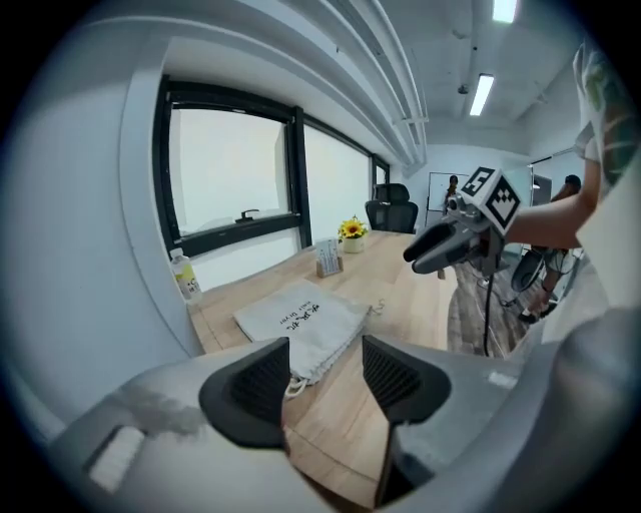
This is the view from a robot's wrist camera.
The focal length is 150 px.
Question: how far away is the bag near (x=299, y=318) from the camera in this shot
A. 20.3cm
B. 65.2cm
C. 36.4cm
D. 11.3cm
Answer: C

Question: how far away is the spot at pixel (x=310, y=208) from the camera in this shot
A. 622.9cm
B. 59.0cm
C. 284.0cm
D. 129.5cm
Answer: D

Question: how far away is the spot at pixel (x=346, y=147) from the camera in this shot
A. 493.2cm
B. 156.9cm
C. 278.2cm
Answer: B

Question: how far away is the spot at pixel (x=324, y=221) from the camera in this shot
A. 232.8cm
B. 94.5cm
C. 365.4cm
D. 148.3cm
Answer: D

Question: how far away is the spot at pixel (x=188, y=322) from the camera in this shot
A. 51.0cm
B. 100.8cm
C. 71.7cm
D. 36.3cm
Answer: D

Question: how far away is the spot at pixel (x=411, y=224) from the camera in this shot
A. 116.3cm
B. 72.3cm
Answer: A

